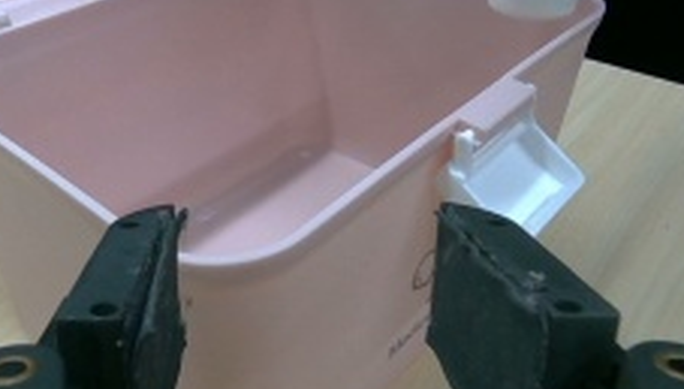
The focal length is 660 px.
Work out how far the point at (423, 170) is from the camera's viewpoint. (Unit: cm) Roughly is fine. I'd estimate 19 centimetres.
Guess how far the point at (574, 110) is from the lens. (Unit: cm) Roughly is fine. Approximately 46 centimetres.
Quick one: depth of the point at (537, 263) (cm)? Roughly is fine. 8 centimetres from the camera.
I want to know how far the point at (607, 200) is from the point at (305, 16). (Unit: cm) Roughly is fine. Roughly 19 centimetres.
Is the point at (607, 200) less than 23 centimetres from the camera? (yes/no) No
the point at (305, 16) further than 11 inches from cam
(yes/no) Yes
